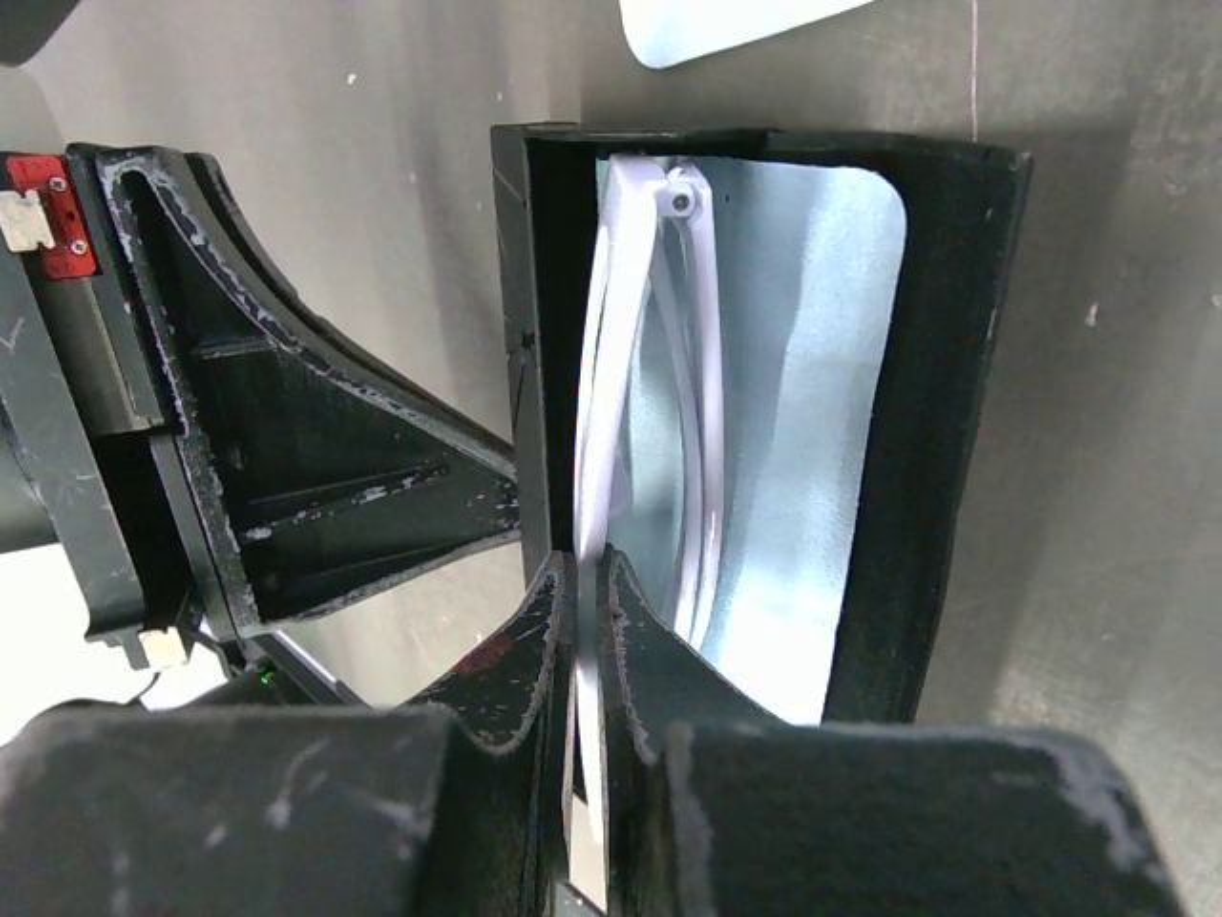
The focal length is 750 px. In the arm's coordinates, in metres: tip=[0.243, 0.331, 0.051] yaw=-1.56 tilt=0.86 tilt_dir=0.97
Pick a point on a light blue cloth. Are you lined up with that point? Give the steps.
Light blue cloth: at (808, 237)
Going straight down, the gripper lands at: (665, 526)
Offset right in the image ~ 0.021 m
Offset up in the image ~ 0.063 m
Image right, in the arm's axes = (cos(yaw), sin(yaw)) = (cos(-1.56), sin(-1.56)) = (0.011, -1.000)
Image up, in the arm's axes = (-sin(yaw), cos(yaw)) = (1.000, 0.011)
Move = offset right * image right + offset up * image up = 0.021 * (0.011, -1.000) + 0.063 * (1.000, 0.011) = (0.063, -0.020) m
Goal = tip + move = (0.243, 0.331) + (0.063, -0.020) = (0.306, 0.311) m
Distance to move = sqrt(0.063**2 + (-0.020)**2) = 0.066 m
Lined up (within 0.02 m)? 0.066 >= 0.02, so no
